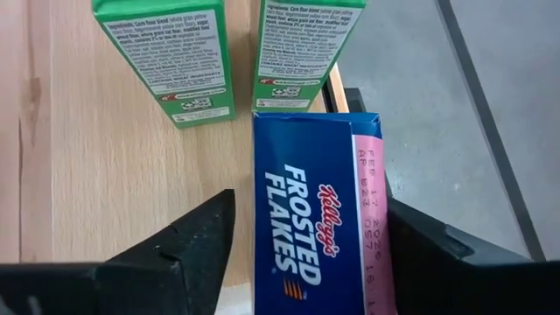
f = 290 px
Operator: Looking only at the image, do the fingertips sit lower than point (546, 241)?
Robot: no
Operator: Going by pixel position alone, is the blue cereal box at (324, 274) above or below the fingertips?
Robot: below
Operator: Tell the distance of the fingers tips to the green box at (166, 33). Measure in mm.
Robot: 82
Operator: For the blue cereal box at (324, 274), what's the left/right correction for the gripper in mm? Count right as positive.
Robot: 2
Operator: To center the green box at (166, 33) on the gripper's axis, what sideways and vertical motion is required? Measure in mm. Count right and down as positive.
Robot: [-52, -61]
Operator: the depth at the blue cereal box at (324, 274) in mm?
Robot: 76
